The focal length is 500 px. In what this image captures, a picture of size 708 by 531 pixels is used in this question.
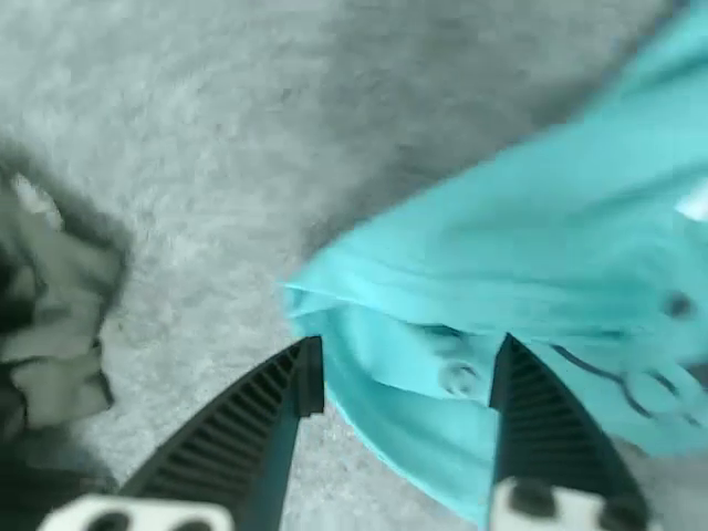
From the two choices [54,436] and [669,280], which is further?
[54,436]

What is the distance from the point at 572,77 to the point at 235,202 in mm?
130

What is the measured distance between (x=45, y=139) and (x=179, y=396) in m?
0.118

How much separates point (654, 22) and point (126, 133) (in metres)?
0.193

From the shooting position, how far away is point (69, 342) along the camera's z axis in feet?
0.650

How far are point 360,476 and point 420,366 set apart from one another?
0.065 meters

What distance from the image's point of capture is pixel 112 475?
0.745 feet

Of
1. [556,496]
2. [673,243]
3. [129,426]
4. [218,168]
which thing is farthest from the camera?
[129,426]

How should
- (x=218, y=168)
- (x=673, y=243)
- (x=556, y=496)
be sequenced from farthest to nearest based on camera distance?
1. (x=218, y=168)
2. (x=673, y=243)
3. (x=556, y=496)

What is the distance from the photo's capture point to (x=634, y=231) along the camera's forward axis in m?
0.171

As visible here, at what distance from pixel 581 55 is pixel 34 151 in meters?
0.210

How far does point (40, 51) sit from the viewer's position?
0.194 m

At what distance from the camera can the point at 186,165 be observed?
7.69 inches

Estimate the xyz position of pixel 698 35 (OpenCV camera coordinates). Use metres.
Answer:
(0.113, -0.074, 0.161)

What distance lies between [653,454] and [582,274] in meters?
0.078

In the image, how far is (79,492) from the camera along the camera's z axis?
8.56 inches

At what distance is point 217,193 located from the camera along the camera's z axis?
0.643ft

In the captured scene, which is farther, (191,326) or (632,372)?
(191,326)

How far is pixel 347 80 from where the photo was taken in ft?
0.597

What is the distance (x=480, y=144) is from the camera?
181mm

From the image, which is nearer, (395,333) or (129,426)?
(395,333)

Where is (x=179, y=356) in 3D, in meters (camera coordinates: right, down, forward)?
(-0.073, 0.039, 0.211)

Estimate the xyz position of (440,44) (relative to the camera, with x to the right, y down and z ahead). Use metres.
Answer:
(0.031, -0.077, 0.176)
